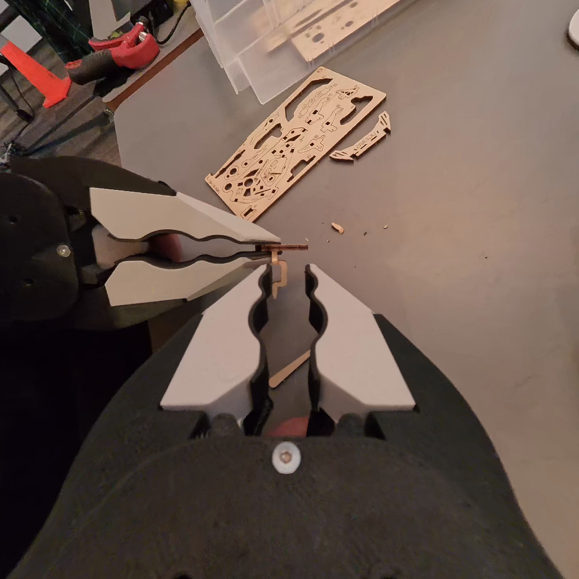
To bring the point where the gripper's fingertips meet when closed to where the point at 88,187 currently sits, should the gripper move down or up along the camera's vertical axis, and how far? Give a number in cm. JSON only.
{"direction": "up", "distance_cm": 3.7}

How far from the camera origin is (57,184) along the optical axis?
0.12 metres

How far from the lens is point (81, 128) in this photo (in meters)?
2.04

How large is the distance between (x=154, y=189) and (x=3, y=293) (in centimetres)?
9.1

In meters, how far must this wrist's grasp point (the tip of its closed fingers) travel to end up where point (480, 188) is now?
0.14

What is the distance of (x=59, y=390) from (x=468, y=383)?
0.32 metres

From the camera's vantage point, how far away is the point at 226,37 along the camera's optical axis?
204 millimetres

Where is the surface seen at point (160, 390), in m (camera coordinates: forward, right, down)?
(0.066, -0.035, 0.028)

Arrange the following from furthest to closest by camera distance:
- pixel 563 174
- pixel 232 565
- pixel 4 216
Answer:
pixel 563 174 → pixel 4 216 → pixel 232 565

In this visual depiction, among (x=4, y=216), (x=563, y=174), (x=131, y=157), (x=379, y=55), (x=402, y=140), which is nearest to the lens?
(x=4, y=216)

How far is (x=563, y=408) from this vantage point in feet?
0.39

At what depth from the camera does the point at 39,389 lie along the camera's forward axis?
20.9cm

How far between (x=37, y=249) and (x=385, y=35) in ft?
1.10

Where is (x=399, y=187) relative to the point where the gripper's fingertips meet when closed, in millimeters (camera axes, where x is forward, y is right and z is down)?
(31, 82, -62)

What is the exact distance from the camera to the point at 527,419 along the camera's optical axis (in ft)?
0.40

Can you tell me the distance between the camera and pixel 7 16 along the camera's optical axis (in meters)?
2.04

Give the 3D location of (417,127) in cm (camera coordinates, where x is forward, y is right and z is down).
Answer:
(19.3, 10.2, -12.9)

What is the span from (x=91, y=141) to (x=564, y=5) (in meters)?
2.65

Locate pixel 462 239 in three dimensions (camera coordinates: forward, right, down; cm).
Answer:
(15.7, 11.2, -3.2)

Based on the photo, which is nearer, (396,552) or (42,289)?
(396,552)

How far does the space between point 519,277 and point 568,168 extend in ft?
0.25

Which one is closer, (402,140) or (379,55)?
(402,140)

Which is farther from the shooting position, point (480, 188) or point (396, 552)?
point (480, 188)

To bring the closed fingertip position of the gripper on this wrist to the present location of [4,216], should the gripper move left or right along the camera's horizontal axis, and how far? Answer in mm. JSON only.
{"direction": "left", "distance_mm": 136}

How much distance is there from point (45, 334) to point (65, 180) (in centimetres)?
18.8

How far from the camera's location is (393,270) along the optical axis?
0.17 meters

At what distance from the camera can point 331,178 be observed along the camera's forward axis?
207 mm
